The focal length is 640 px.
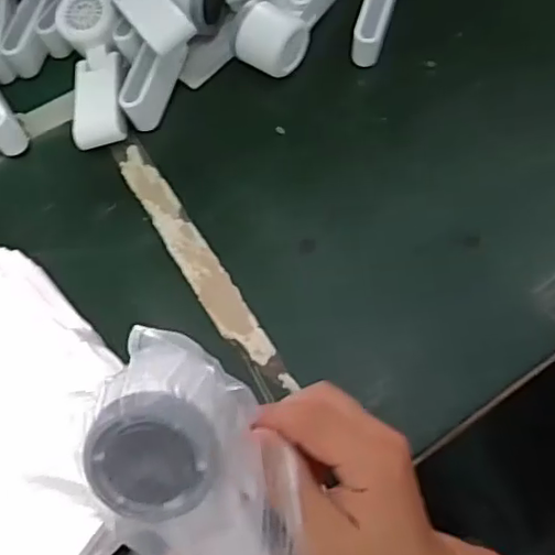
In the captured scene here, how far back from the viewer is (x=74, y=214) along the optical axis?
1.792ft

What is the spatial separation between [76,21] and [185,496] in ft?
1.511

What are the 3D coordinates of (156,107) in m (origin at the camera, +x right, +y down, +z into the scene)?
(-0.109, -0.157, 0.577)

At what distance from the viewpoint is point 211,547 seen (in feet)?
1.056

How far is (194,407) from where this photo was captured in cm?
28.6

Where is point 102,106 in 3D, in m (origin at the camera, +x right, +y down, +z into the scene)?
(-0.153, -0.153, 0.561)

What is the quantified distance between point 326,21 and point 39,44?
28.0 centimetres

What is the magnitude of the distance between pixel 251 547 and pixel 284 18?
41.6cm

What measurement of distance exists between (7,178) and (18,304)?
0.143 metres

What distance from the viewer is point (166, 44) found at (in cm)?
53.1

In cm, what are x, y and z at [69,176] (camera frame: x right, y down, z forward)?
(-17.8, -9.0, 56.0)

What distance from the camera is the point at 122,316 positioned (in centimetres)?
50.3

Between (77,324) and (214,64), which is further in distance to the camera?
(214,64)

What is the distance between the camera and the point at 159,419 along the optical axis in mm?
285

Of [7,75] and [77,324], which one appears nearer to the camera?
[77,324]

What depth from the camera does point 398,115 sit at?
0.558 m

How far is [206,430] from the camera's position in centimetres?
29.0

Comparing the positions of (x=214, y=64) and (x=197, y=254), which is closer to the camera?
(x=197, y=254)

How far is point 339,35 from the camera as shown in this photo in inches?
23.77

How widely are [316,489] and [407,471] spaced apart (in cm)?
4.8
